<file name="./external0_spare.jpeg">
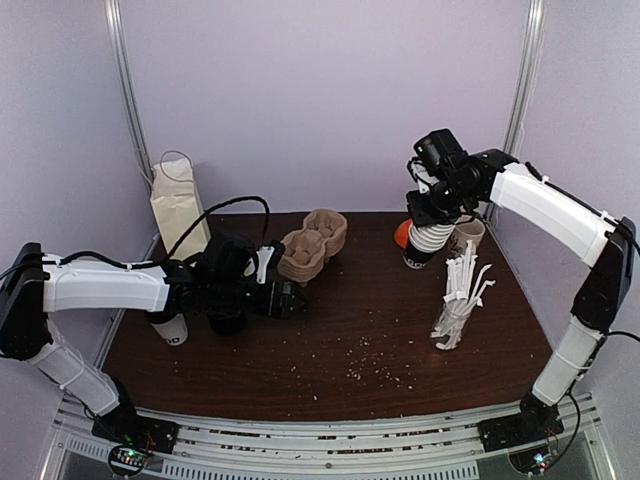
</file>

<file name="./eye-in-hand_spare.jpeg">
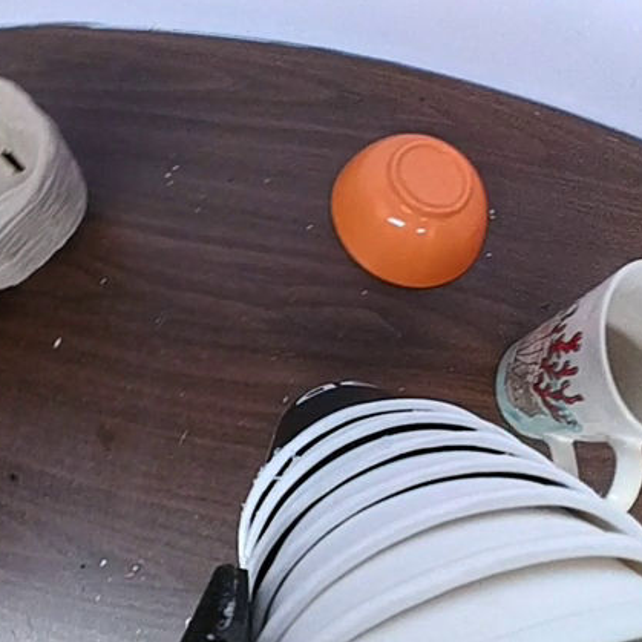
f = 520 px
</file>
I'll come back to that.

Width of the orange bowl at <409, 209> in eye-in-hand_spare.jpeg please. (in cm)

11.0 cm

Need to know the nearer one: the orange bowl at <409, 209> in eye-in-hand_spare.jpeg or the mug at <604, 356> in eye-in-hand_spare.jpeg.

the mug

